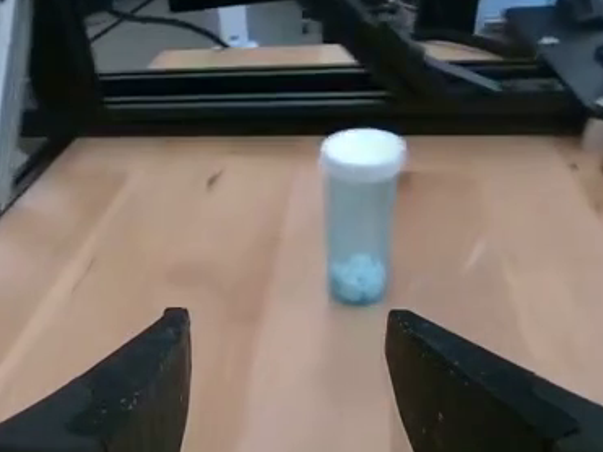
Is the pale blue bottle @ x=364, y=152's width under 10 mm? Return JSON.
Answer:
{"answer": false}
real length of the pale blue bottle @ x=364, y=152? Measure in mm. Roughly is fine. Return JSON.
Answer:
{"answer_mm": 64}
